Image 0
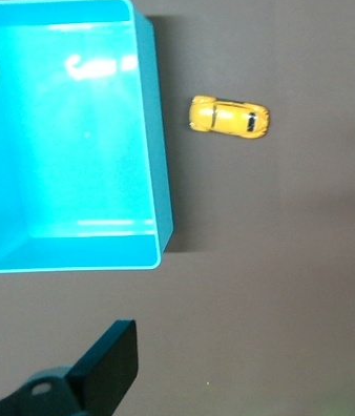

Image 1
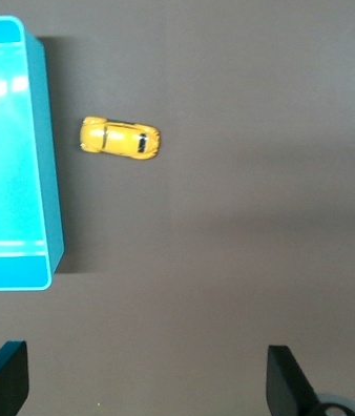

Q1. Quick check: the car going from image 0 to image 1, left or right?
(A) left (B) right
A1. (A)

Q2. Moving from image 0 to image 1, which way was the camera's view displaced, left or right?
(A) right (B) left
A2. (A)

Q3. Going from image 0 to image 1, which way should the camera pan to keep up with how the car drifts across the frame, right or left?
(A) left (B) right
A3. (A)

